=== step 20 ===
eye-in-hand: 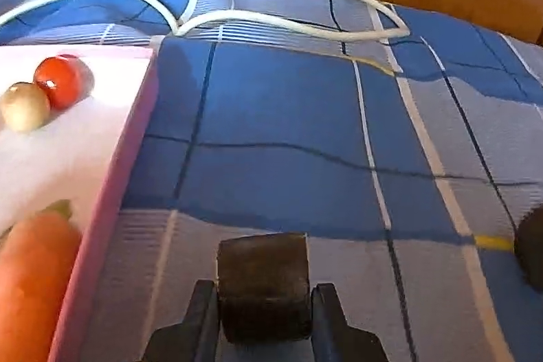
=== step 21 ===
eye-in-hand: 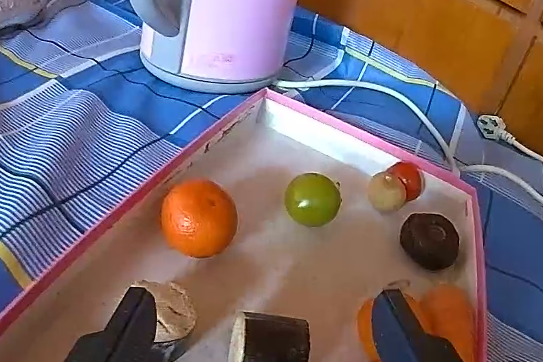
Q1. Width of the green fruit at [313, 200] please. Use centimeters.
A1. The green fruit at [313, 200]: about 3.4 cm.

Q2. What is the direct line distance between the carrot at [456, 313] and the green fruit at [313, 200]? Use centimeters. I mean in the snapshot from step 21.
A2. Roughly 10.1 cm in a straight line.

